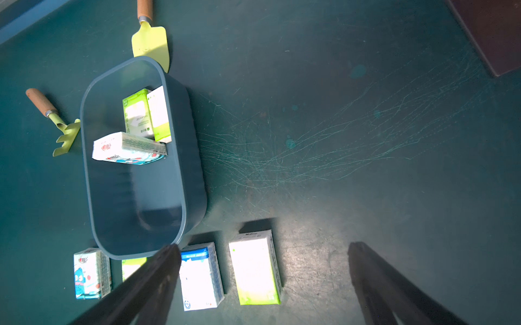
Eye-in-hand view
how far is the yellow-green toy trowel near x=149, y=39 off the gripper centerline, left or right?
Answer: 7.6 inches left, more or less.
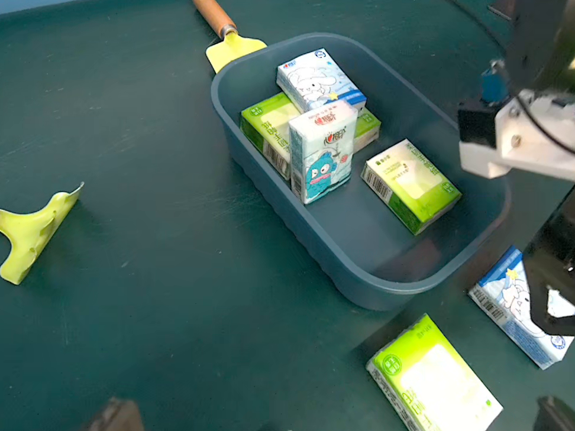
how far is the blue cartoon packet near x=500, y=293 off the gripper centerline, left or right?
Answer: 4.8 inches right, more or less.
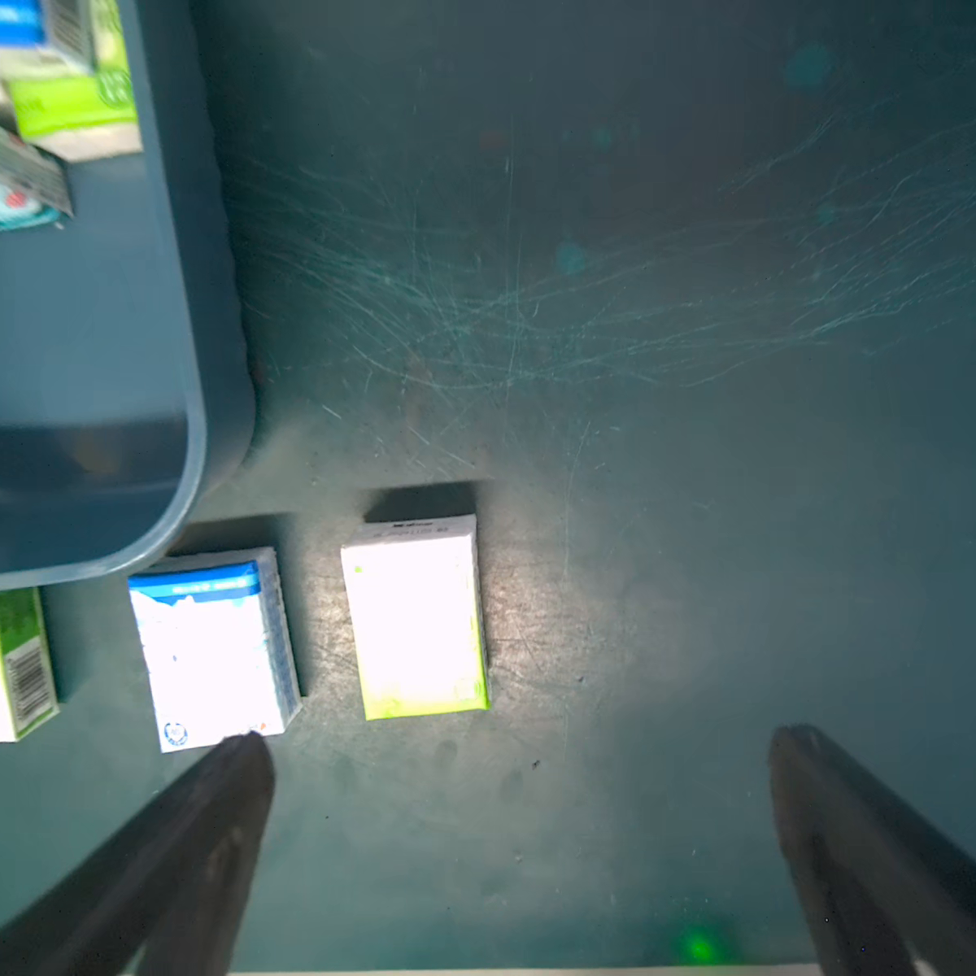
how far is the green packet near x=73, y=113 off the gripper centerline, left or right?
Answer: 6.3 inches left, more or less.
